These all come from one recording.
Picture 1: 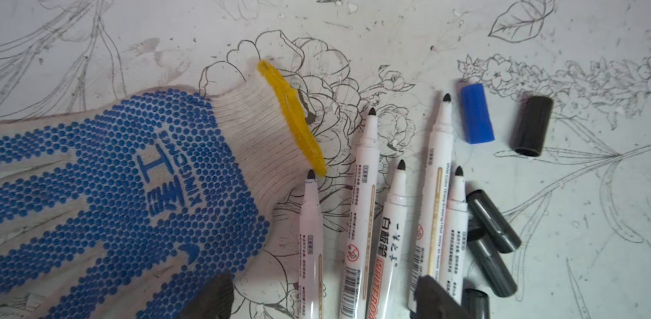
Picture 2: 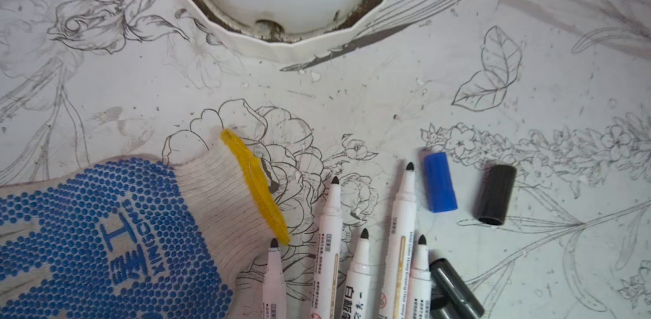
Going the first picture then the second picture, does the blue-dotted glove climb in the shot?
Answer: no
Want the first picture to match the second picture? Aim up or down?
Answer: up
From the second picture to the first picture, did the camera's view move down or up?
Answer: down
